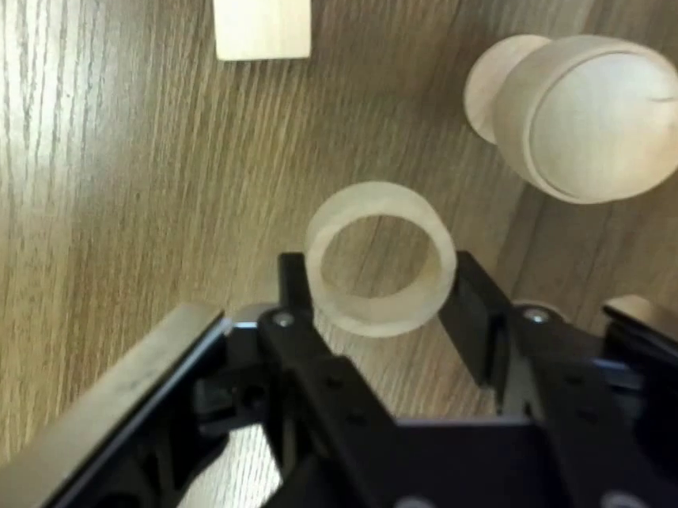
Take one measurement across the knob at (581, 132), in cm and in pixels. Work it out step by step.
Physical span ≈ 4.7 cm
Edge pixels: (581, 35), (581, 204)
Span in the image = 204 − 35 = 169 px
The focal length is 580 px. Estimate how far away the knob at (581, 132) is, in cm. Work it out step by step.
Depth = focal length × physical span / span in the image = 580 × 4.7 / 169 = 16.1 cm
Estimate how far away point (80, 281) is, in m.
0.238
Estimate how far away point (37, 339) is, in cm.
24.8
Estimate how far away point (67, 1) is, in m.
0.197
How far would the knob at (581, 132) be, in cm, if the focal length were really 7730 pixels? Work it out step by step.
Depth = focal length × physical span / span in the image = 7730 × 4.7 / 169 = 215.0 cm
